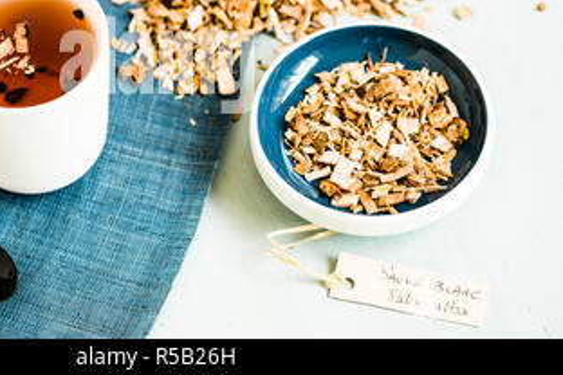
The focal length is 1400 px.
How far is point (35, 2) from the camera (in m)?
0.675
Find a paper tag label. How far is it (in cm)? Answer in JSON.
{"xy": [410, 291], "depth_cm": 68.3}
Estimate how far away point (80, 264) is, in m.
0.684
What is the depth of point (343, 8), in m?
0.763
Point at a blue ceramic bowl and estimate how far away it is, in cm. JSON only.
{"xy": [356, 49], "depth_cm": 72.7}
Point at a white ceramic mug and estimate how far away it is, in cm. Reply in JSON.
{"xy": [24, 128], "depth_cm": 63.7}
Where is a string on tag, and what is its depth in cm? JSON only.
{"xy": [295, 262], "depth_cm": 68.9}
